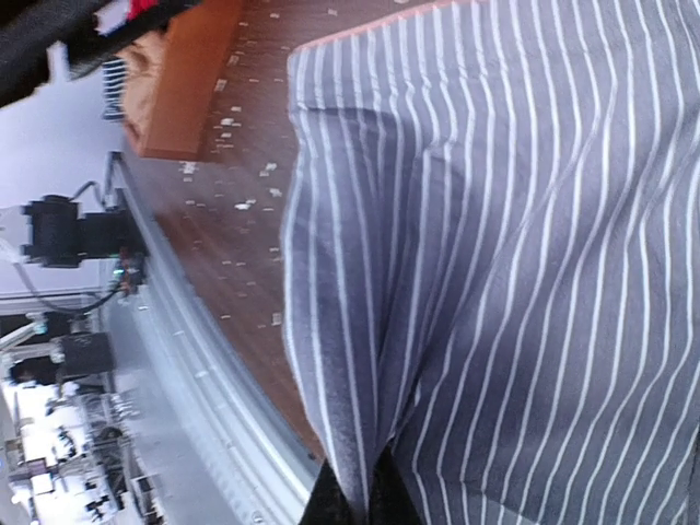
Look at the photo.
Compute the depth of pixel (263, 135) in camera coordinates. ~0.204 meters.
Checking: how far is pixel (640, 123) from my camera right now? ~0.071 meters.
Say the depth of pixel (362, 326). ~0.092 meters.
is pixel (190, 106) nearer to camera compared to pixel (330, 67)
Yes or no? No.
What is the distance between pixel (263, 135) and pixel (362, 326), measured point to point? ~0.154 meters.
Check: pixel (473, 284) nearer than 0.2 meters to camera? Yes or no? Yes.
Depth of pixel (190, 329) from the viewer? ~0.294 meters.
Distance of pixel (640, 123) relative to pixel (190, 329)? ~0.323 meters.
